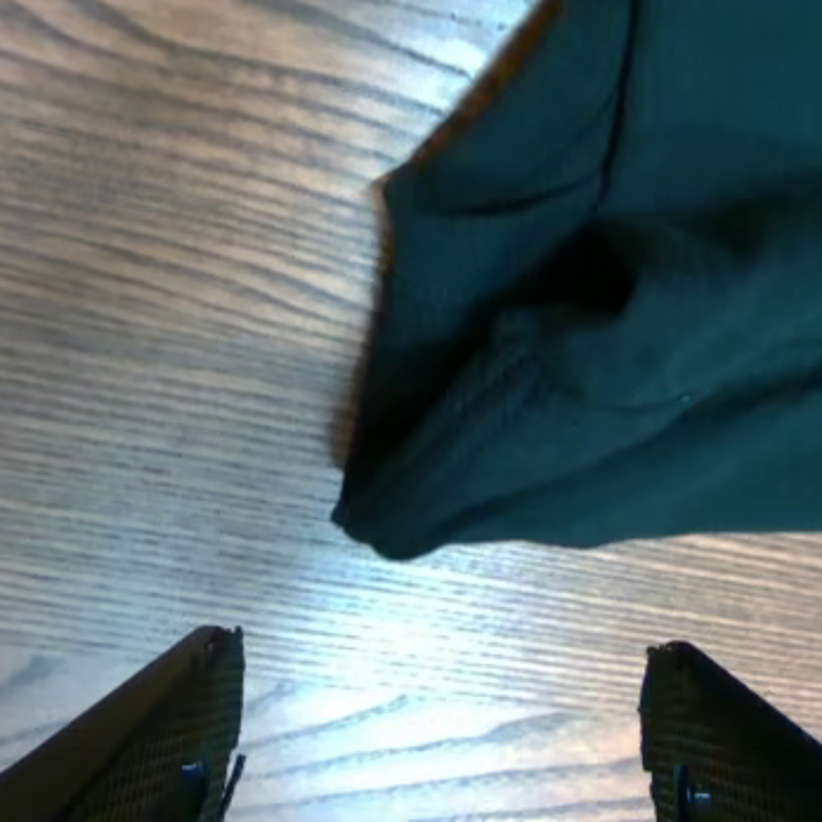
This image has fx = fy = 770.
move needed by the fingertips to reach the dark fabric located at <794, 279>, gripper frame Right 7.5 cm; up 2.3 cm; forward 8.9 cm.
